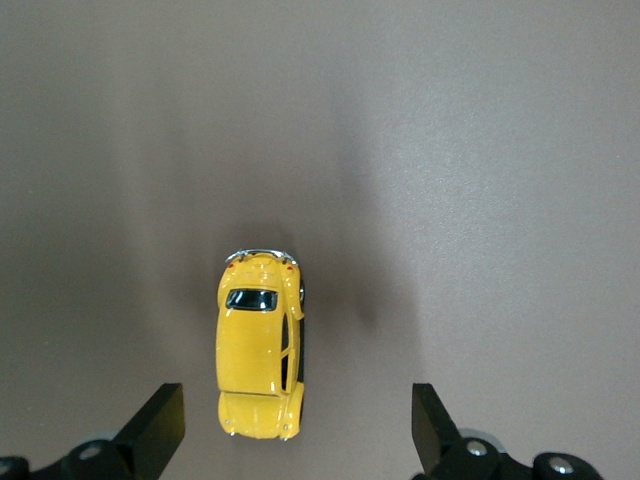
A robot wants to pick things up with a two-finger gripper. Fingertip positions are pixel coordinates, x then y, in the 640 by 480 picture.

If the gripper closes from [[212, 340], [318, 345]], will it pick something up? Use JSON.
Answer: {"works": true}

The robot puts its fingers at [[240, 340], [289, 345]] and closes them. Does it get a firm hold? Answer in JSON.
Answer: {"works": false, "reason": "too_narrow"}

